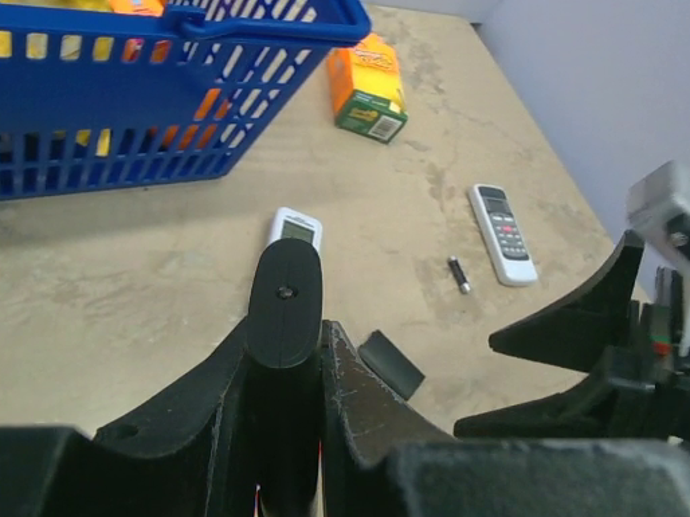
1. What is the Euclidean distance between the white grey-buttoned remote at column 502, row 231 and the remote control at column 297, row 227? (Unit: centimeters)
Roughly 27.9cm.
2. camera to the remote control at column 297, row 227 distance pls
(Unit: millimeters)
Maybe 480mm.
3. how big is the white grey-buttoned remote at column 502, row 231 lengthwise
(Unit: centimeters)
Roughly 13.5cm at its longest.
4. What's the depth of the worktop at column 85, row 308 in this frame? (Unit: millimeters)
Depth: 381mm.
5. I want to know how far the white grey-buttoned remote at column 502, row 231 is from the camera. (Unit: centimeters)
It's roughly 62.5cm from the lens.
